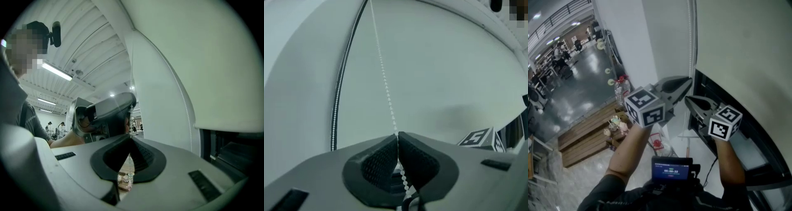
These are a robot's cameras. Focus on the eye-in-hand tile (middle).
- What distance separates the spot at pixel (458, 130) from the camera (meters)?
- around 0.311 m
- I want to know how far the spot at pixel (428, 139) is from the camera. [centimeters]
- around 8.9 cm
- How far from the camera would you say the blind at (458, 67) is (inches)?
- around 15.6 in
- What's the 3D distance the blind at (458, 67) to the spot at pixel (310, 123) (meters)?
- around 0.599 m
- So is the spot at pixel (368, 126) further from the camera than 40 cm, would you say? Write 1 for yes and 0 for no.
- 0
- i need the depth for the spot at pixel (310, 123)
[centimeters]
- around 16.9 cm
